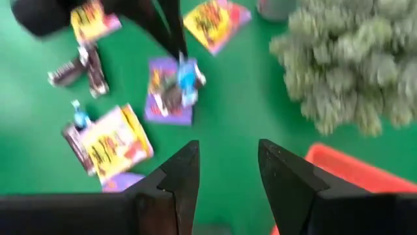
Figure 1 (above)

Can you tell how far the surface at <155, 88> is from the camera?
roughly 31.2 centimetres

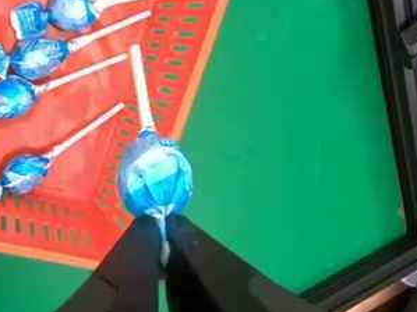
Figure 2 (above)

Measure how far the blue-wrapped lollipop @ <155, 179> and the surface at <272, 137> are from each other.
roughly 20.7 centimetres

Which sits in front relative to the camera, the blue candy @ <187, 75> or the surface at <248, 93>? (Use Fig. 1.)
the blue candy @ <187, 75>

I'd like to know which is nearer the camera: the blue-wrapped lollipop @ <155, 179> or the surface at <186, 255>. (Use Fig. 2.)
the surface at <186, 255>

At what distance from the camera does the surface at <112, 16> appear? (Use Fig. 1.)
roughly 16.8 centimetres

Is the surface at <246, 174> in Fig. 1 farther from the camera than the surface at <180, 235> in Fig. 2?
yes

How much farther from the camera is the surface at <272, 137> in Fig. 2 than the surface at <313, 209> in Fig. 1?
24.8 centimetres

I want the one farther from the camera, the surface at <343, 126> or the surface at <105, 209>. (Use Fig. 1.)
the surface at <343, 126>

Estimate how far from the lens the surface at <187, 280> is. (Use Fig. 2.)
roughly 8.2 centimetres

